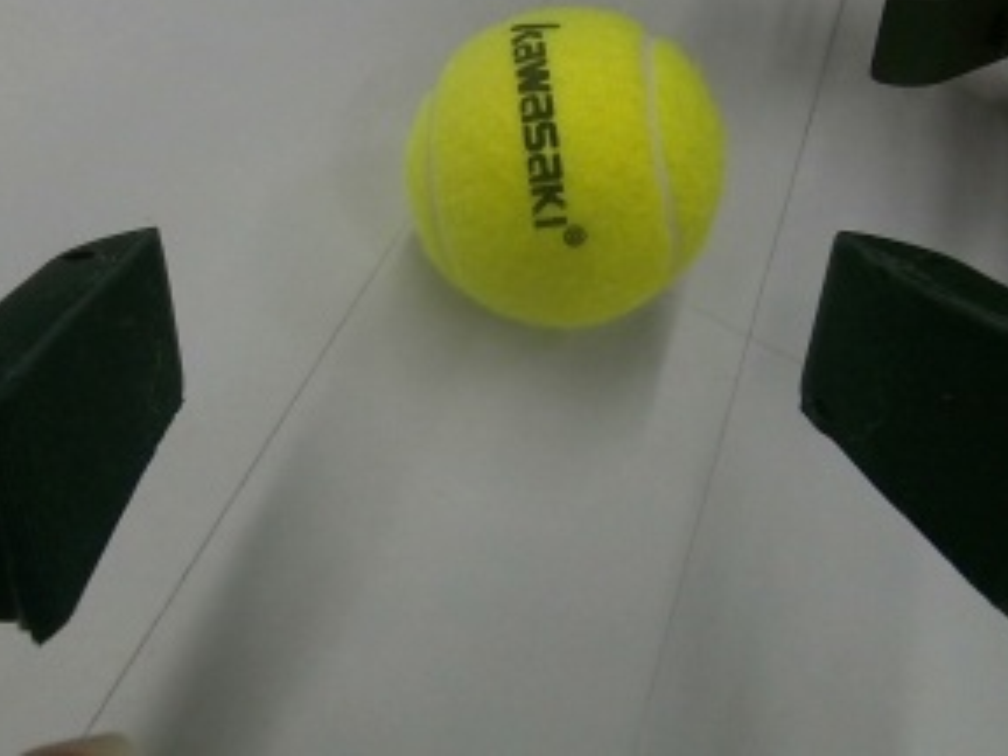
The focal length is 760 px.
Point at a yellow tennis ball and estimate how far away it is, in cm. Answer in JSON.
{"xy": [565, 145], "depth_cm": 13.4}
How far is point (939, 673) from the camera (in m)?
0.17
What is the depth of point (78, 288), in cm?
8.3
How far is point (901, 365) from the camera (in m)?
0.07
